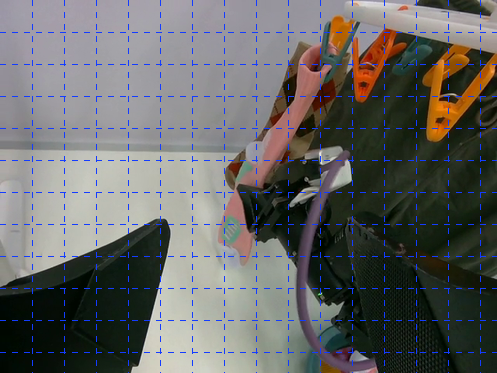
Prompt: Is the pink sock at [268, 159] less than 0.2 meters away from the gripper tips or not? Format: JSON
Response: {"value": false}

